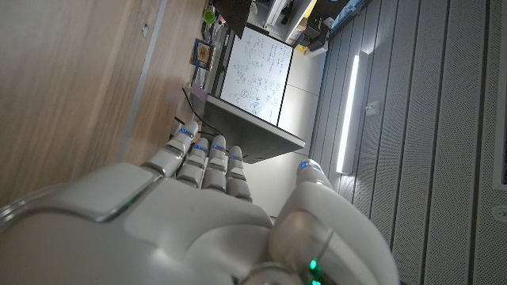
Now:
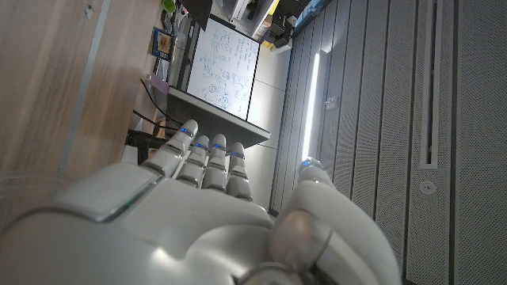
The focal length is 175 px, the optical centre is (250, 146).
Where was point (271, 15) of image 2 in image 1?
[306, 18]
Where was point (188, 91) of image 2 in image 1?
[222, 97]
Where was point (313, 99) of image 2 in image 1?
[351, 104]
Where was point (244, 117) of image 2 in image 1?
[275, 122]
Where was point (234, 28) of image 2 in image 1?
[267, 34]
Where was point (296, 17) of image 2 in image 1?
[333, 18]
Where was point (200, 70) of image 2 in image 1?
[234, 77]
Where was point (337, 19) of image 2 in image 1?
[382, 17]
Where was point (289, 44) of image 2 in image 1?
[324, 47]
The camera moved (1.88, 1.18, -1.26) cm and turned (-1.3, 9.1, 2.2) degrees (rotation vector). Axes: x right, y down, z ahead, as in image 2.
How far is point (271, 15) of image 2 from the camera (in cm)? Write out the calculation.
Match in image 1: (306, 18)
Lens distortion: small, but non-square pixels can throw off triangulation
Depth by eye: about 209.0 cm
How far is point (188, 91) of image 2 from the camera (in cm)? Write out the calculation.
Match in image 1: (222, 97)
Lens distortion: small
Corrected for the turn = (222, 97) rotated by (1.3, -9.1, -2.2) degrees = (190, 92)
Disparity in x = 190 - 188 = 2 px, too small to triangulate
Depth by eye: about 195.4 cm
